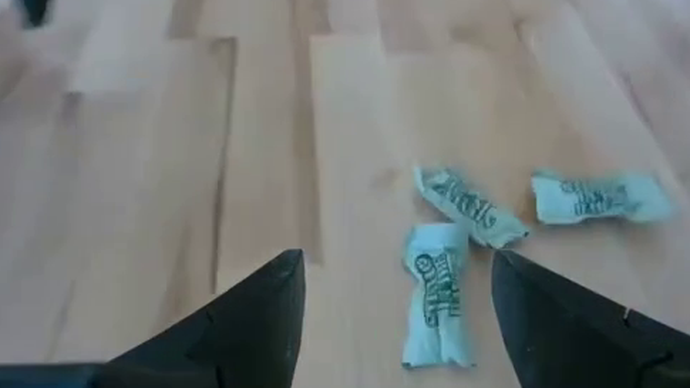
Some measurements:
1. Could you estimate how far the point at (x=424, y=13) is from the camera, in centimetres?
29.6 centimetres.
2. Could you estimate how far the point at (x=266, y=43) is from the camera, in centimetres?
27.3 centimetres.
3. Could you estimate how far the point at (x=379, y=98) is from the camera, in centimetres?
24.8 centimetres.
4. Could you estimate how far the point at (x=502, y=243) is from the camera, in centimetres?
18.9 centimetres.
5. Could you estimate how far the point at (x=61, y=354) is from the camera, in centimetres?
16.6 centimetres.
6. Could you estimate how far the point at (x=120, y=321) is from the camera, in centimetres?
17.4 centimetres.
